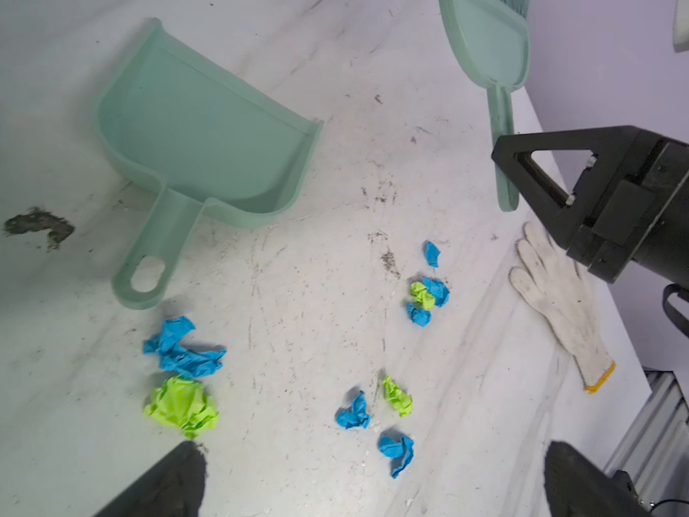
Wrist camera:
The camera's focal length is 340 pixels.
1. Compare the surface at column 585, row 405 with the mint-green dustpan located at column 205, row 141: which one is closer to the camera? Reply in plain English.
Weighing the surface at column 585, row 405 against the mint-green dustpan located at column 205, row 141 for camera distance, the nearer is the mint-green dustpan located at column 205, row 141.
2. camera to the surface at column 141, row 191 distance pls
[metres] Reply in plain English.
The depth at the surface at column 141, row 191 is 0.264 m.
3. How far back from the lens is the surface at column 354, row 370 (metres)? Reply in plain English.
From the viewpoint of this photo, the surface at column 354, row 370 is 0.294 m away.
4. How far is the mint-green dustpan located at column 205, row 141 to the surface at column 141, row 191 (metres)? Reply in plain English.
The distance of the mint-green dustpan located at column 205, row 141 from the surface at column 141, row 191 is about 0.060 m.
5. Estimate depth: the surface at column 185, row 292. [metres] Reply in plain English.
The image puts the surface at column 185, row 292 at a depth of 0.259 m.
6. How far apart are the surface at column 282, row 394 and the surface at column 176, row 308 in real space, point to point (metres)? Reply in plain English.
A string stretched from the surface at column 282, row 394 to the surface at column 176, row 308 would measure 0.096 m.
7. distance from camera to the surface at column 483, row 466 (metres)? Reply in plain English.
From the viewpoint of this photo, the surface at column 483, row 466 is 0.322 m away.
8. What depth would a depth sensor at the camera report for the surface at column 282, row 394 (metres)? Reply in plain English.
From where the picture was taken, the surface at column 282, row 394 is about 0.267 m away.
